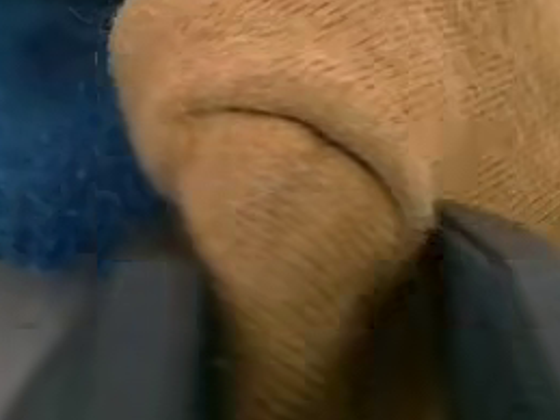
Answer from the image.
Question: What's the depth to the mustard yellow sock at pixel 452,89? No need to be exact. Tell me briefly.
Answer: Roughly 0.10 metres.

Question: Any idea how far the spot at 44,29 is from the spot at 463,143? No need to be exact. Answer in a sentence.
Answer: My estimate is 0.06 metres.

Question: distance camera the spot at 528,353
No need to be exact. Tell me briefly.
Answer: Roughly 0.07 metres from the viewpoint.

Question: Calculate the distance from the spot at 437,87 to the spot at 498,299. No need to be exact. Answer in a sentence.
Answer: It comes to 0.03 metres.

